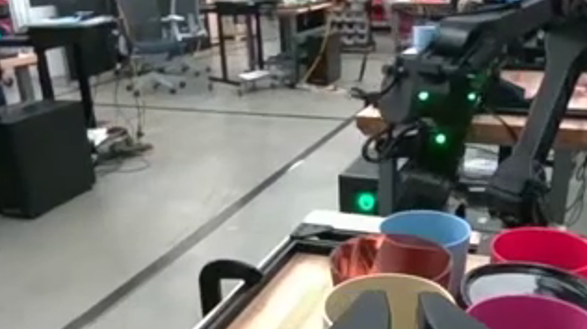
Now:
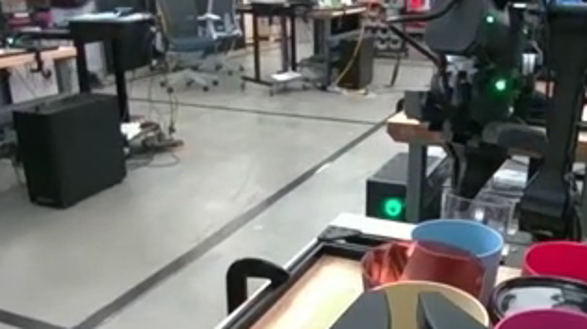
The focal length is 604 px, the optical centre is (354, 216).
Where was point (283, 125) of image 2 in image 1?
[253, 124]
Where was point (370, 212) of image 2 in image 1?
[344, 208]
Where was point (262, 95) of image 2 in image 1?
[231, 95]
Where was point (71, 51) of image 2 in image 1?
[31, 57]
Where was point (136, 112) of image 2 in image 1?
[102, 117]
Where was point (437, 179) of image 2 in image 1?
[409, 171]
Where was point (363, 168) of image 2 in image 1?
[334, 164]
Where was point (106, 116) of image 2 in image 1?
[72, 122]
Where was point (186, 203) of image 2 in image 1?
[158, 207]
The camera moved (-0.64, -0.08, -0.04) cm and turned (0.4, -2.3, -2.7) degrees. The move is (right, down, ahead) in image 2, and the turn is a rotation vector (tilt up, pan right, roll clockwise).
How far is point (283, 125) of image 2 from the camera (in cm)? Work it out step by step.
In image 1: (253, 124)
Lens distortion: small
With the camera's turn undone = (253, 124) rotated by (-0.4, 2.3, 2.7) degrees = (282, 125)
Parallax in x = 282 - 283 = -1 px, too small to triangulate
Estimated depth ≈ 524.4 cm
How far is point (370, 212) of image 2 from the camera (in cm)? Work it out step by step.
In image 1: (344, 208)
Lens distortion: small
With the camera's turn undone = (344, 208) rotated by (-0.4, 2.3, 2.7) degrees = (369, 212)
Parallax in x = 369 - 370 = -1 px, too small to triangulate
Estimated depth ≈ 259.1 cm
